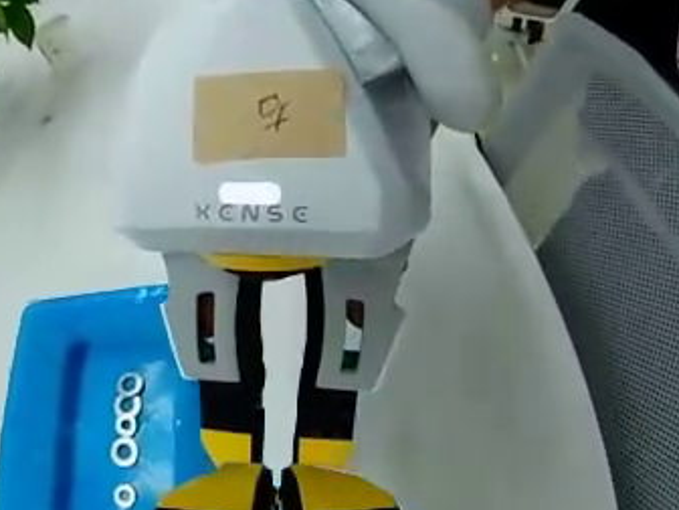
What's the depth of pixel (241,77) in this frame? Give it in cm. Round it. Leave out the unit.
7
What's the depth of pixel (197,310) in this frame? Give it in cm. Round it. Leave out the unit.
14
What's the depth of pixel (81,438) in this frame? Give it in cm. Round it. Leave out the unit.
22
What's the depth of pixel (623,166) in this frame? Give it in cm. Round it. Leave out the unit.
28
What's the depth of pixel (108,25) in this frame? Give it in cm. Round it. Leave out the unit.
63
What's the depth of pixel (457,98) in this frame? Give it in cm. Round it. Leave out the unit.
7
